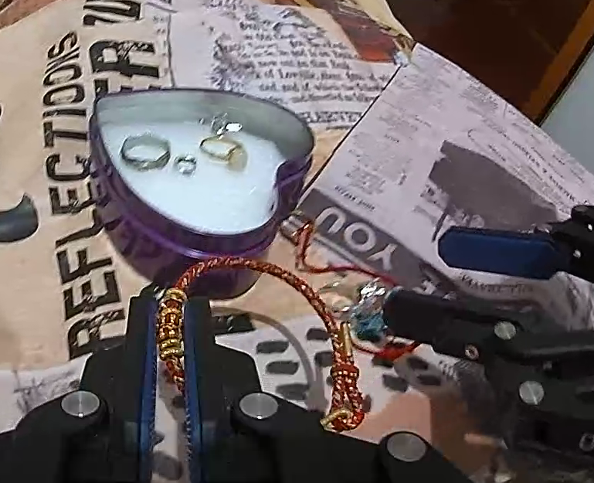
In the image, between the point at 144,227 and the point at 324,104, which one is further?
the point at 324,104

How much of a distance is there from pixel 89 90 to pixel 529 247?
225 millimetres

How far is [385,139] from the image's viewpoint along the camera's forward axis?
11.23 inches

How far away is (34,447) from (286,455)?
0.041 m

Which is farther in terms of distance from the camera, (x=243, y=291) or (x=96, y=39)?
(x=96, y=39)

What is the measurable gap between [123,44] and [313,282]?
6.89 inches

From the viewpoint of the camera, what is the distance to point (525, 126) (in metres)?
0.349

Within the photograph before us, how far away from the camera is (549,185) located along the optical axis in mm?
315

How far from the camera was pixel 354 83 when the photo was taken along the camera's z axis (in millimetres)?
319

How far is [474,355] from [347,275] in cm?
8.1

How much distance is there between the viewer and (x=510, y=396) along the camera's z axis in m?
0.116

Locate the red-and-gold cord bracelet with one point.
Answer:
(253, 271)

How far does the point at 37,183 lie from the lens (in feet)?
0.630

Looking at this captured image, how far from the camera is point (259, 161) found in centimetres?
20.9

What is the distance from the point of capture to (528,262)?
0.596 ft

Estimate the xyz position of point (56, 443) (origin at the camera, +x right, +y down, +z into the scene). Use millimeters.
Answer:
(-37, 35, 66)

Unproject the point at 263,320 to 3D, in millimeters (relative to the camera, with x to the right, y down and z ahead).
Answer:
(-12, 30, 180)

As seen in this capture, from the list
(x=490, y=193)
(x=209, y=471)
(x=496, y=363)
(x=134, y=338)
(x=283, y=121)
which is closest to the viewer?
(x=209, y=471)
